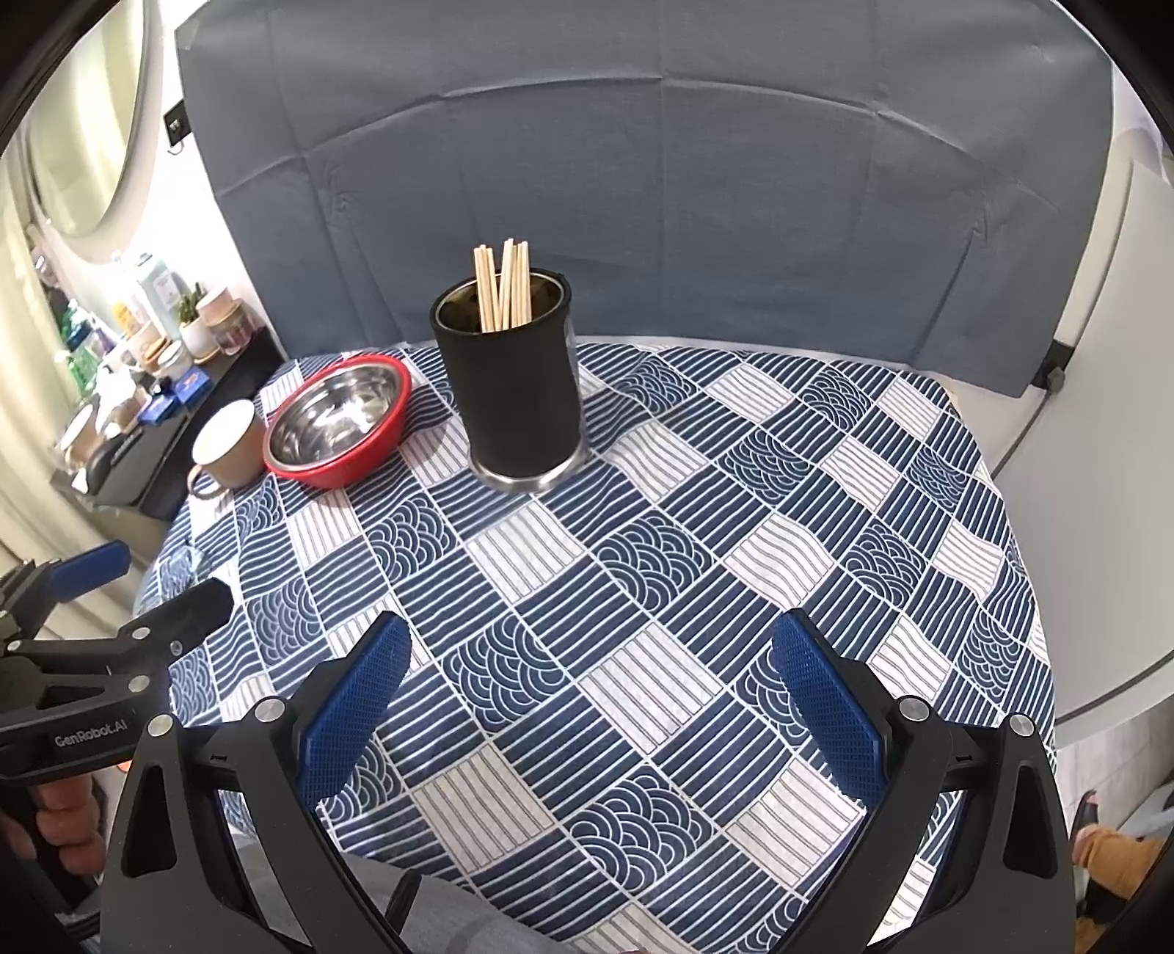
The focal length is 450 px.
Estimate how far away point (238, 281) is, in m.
0.479
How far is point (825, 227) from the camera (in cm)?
36.5
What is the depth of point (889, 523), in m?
0.351
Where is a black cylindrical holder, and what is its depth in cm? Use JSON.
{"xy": [515, 382], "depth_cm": 31.6}
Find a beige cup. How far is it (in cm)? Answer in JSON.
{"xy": [226, 452], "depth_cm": 37.9}
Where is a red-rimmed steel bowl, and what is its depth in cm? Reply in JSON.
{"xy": [340, 425], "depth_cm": 45.0}
